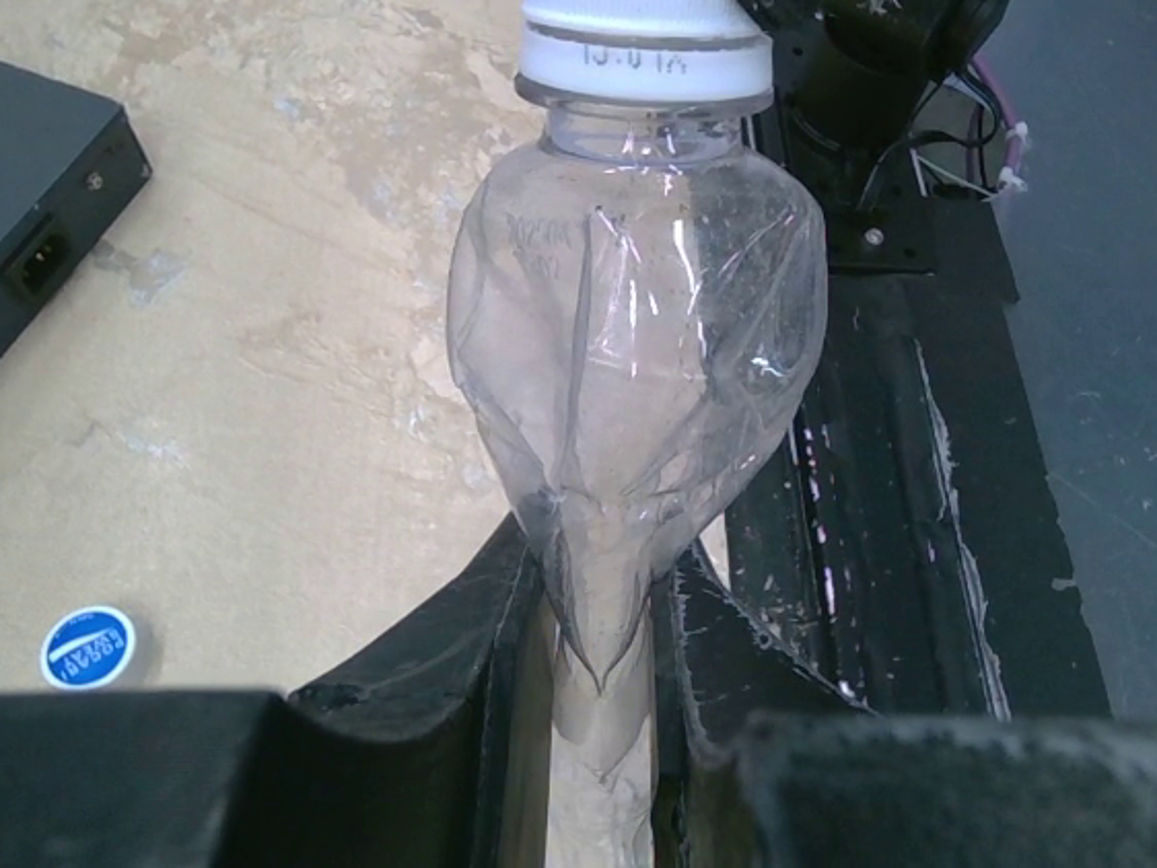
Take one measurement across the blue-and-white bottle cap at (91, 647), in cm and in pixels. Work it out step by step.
Real size ≈ 3.0 cm
Endpoints: (42, 647), (136, 647)
Size in pixels = 136 - 42 = 94 px
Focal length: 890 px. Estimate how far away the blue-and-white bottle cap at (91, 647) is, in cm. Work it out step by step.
Depth = focal length × real size / size in pixels = 890 × 3.0 / 94 = 28.4 cm
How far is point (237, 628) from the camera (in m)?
0.321
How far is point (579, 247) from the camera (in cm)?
10.7
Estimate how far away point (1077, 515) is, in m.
0.397
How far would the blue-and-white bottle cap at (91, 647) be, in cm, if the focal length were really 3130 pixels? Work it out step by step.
Depth = focal length × real size / size in pixels = 3130 × 3.0 / 94 = 99.9 cm
